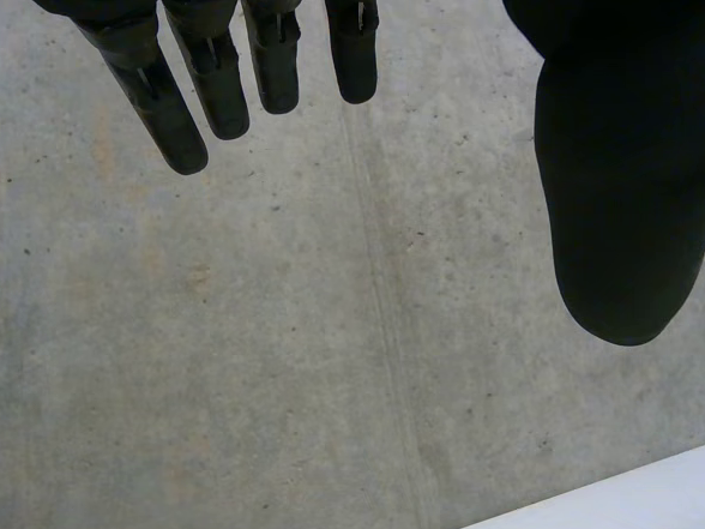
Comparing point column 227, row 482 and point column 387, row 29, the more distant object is point column 387, row 29.
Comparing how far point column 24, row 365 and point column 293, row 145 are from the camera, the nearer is point column 24, row 365.
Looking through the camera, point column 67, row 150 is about 24 inches away.
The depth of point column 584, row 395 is 29 inches.
